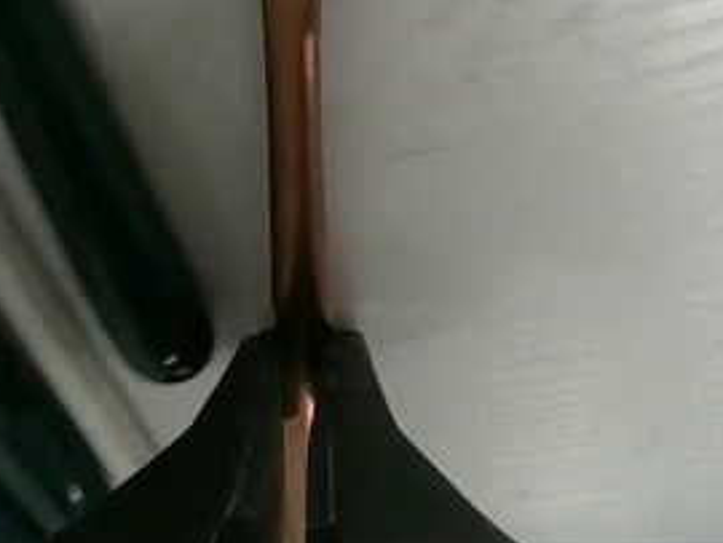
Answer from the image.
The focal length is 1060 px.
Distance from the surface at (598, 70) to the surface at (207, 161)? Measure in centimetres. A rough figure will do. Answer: 5
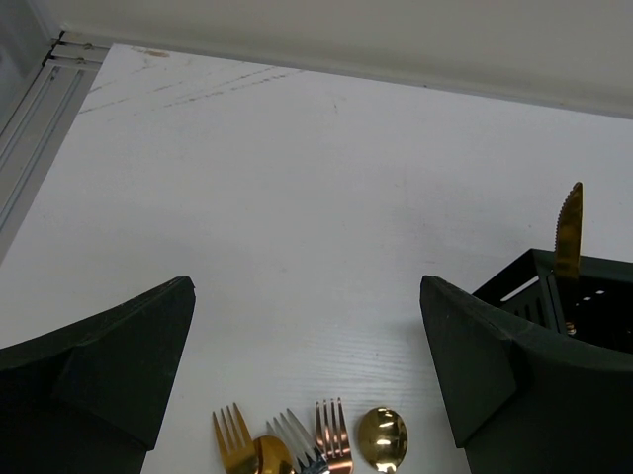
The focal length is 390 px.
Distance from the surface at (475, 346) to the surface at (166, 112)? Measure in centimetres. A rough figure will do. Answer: 45
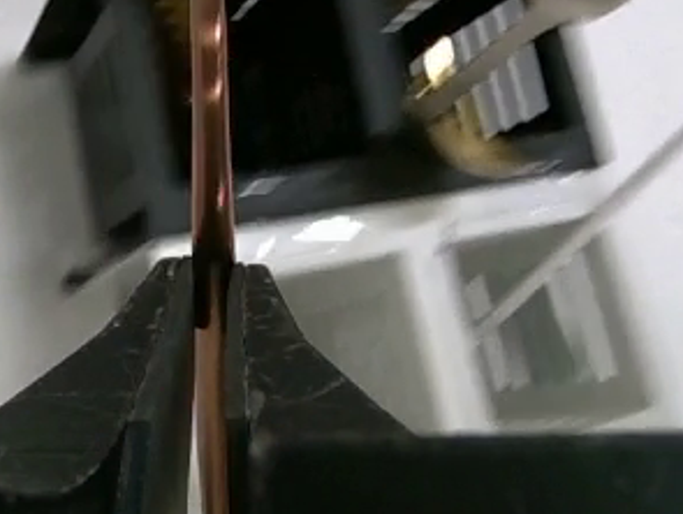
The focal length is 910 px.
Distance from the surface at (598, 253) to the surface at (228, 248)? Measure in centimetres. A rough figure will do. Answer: 24
